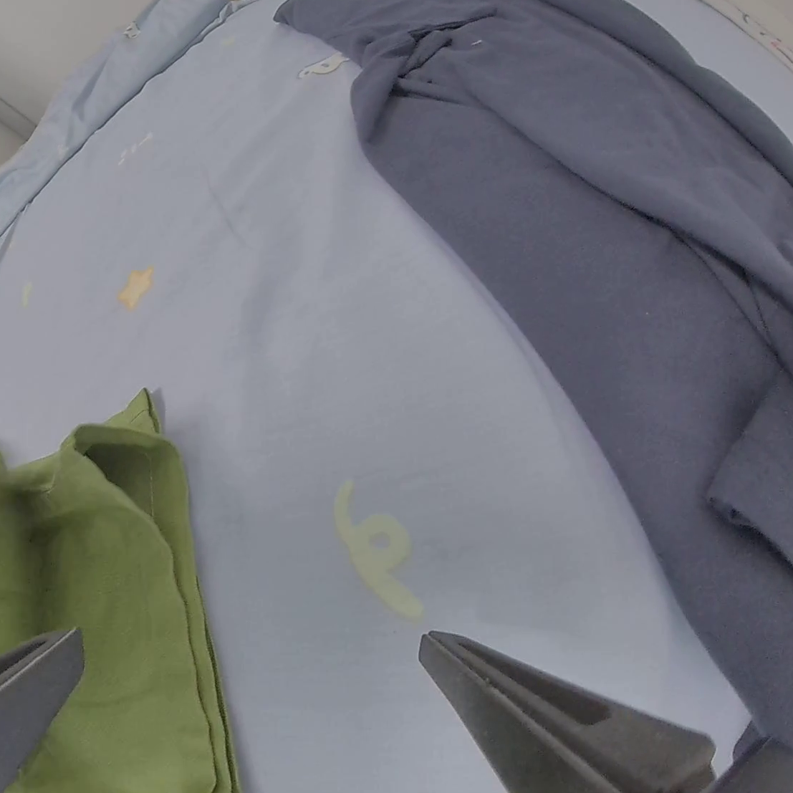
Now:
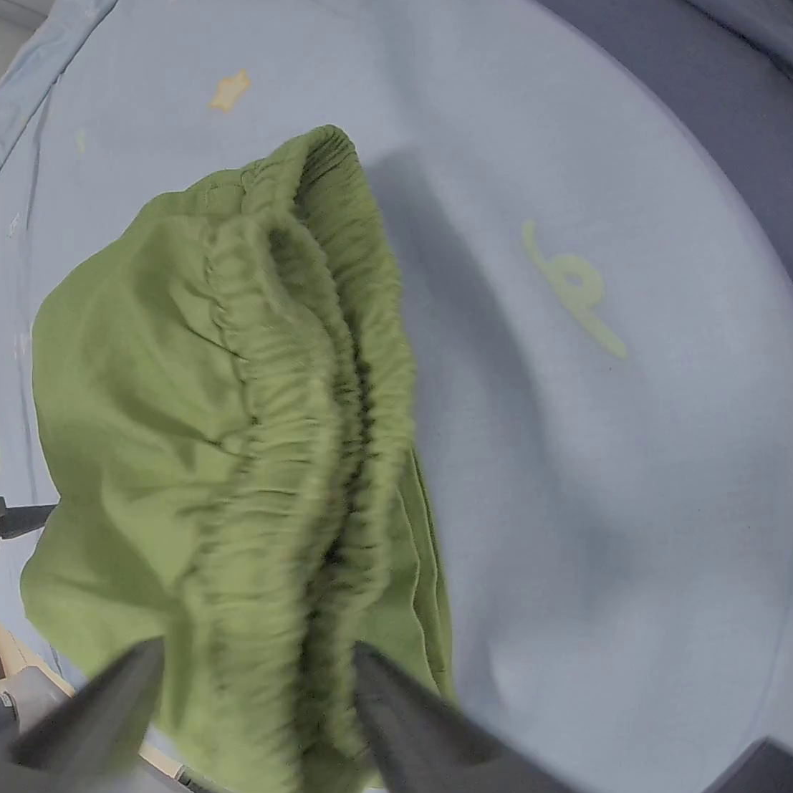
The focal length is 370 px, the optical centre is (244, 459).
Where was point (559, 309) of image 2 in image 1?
[351, 574]
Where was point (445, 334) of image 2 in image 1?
[252, 584]
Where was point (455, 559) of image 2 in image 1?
[257, 775]
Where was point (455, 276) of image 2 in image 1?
[266, 531]
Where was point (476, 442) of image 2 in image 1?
[271, 683]
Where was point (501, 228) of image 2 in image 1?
[310, 487]
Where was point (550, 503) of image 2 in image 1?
[333, 743]
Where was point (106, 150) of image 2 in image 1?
[38, 310]
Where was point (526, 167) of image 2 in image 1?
[343, 423]
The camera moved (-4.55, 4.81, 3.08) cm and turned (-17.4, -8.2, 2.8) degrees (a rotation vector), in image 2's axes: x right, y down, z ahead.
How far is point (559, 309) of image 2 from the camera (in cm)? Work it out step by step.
In image 1: (351, 574)
Lens distortion: too large to triangulate
Estimated depth ≈ 9.2 cm
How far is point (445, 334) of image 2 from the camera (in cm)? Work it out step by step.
In image 1: (252, 584)
Lens distortion: too large to triangulate
Estimated depth ≈ 11.7 cm
